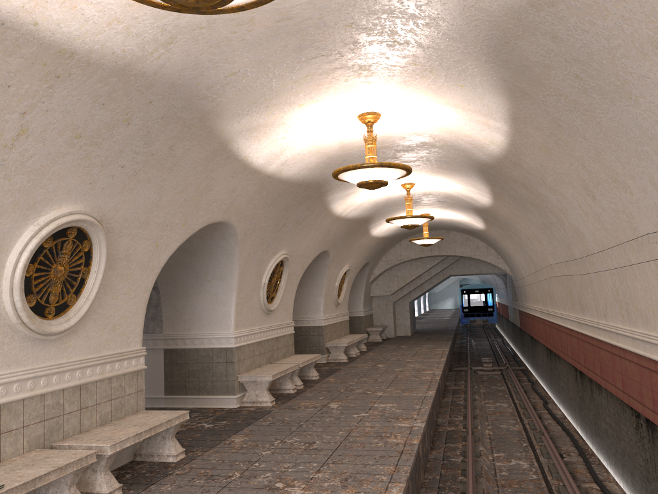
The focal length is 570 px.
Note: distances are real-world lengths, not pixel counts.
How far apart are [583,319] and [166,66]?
7504 millimetres

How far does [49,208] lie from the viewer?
4875 mm

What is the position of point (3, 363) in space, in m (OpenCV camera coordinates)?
(-2.71, 0.97, 4.75)

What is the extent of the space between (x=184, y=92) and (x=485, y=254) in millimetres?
17079

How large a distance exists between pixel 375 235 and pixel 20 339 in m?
12.9

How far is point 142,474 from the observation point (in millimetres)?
5862

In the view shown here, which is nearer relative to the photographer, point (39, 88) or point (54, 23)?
point (54, 23)

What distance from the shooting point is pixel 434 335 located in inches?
906

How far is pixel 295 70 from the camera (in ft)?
18.4

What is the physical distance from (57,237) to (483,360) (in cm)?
1781

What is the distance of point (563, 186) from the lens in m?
6.82

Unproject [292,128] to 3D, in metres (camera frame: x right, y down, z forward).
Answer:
(-0.46, -1.47, 7.09)

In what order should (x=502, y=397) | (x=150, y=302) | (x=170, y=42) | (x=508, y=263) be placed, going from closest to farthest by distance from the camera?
(x=170, y=42)
(x=150, y=302)
(x=502, y=397)
(x=508, y=263)

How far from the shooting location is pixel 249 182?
784 centimetres

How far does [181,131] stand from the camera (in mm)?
5715

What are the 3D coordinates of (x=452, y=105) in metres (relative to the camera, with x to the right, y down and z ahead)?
(1.40, -1.61, 6.46)

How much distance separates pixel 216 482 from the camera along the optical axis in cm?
549

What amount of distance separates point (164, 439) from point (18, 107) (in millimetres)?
3930

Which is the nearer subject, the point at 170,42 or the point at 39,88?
the point at 39,88

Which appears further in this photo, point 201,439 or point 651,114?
point 201,439

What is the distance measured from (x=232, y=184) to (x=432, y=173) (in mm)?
4601

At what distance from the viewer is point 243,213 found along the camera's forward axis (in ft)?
27.6

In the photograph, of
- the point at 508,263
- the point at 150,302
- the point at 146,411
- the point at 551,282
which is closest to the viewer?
the point at 146,411
